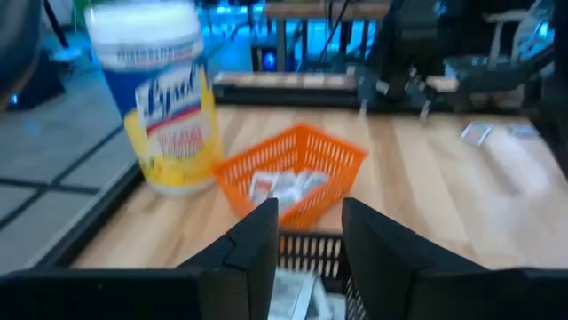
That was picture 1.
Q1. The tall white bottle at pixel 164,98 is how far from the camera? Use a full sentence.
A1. Looking through the camera, the tall white bottle at pixel 164,98 is about 300 millimeters away.

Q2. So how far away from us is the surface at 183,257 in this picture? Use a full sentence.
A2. The camera's distance to the surface at 183,257 comes out to 301 millimeters.

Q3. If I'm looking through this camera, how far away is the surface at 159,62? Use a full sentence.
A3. From where the picture was taken, the surface at 159,62 is about 280 millimeters away.

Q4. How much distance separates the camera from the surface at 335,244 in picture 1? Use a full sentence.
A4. The camera sees the surface at 335,244 in picture 1 at a depth of 251 millimeters.

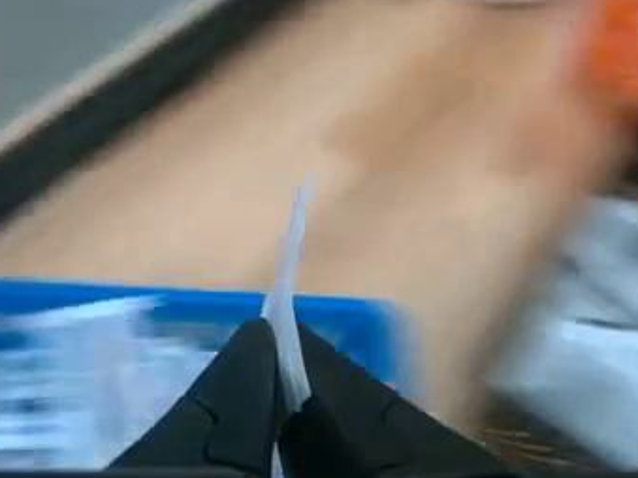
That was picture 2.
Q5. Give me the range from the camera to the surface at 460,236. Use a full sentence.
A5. Along the camera's viewing axis, the surface at 460,236 is 289 millimeters out.

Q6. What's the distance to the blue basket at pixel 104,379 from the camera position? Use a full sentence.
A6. From the viewpoint of this photo, the blue basket at pixel 104,379 is 173 millimeters away.

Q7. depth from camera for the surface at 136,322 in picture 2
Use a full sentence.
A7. The z-distance from the camera to the surface at 136,322 in picture 2 is 179 millimeters.

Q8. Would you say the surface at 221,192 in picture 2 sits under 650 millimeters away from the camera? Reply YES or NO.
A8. YES

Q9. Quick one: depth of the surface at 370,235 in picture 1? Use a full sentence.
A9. The surface at 370,235 in picture 1 is at a depth of 79 millimeters.

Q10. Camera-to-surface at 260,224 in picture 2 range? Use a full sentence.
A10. The surface at 260,224 in picture 2 lies at roughly 274 millimeters from the camera.

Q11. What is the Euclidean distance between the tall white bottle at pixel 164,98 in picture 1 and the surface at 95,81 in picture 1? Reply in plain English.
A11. Straight-line distance, the tall white bottle at pixel 164,98 in picture 1 to the surface at 95,81 in picture 1: 3849 millimeters.

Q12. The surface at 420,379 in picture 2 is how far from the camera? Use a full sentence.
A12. Relative to the camera, the surface at 420,379 in picture 2 sits at a depth of 248 millimeters.

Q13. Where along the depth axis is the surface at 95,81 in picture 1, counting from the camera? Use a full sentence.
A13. The camera sees the surface at 95,81 in picture 1 at a depth of 3377 millimeters.

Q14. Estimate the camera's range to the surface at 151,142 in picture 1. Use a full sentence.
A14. The estimated depth of the surface at 151,142 in picture 1 from the camera is 325 millimeters.

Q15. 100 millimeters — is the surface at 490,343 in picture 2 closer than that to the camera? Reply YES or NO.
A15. NO

